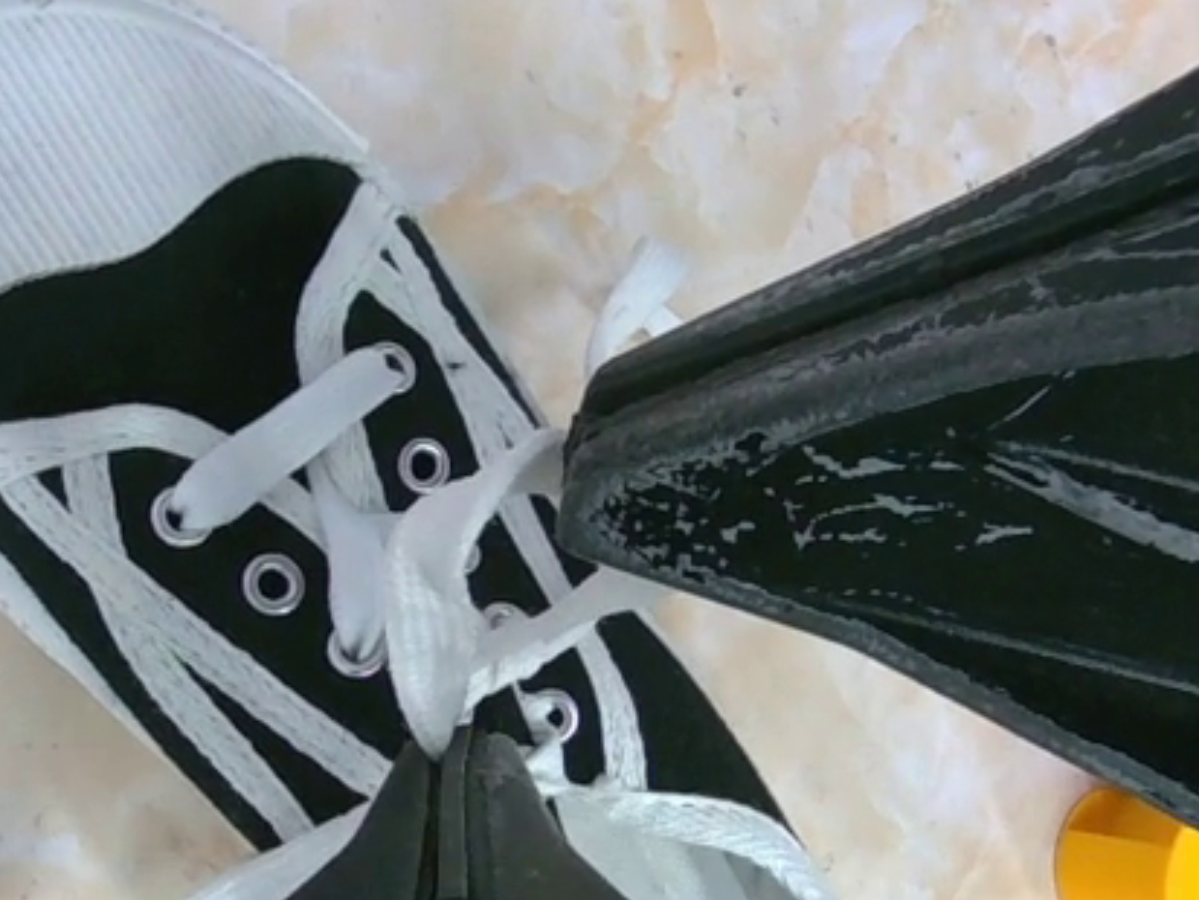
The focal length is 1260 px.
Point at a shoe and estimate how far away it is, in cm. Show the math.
Position in the image: (164, 358)
Edges: (29, 637), (482, 338)
Apparent span = sqrt((482 - 29)^2 + (637 - 338)^2) = 543 px
Actual span: about 8.4 cm
Depth = focal length * actual span / apparent span = 1260 * 8.4 / 543 = 19.5 cm
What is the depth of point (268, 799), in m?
0.174
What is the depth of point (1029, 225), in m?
0.092
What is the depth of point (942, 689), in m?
0.113
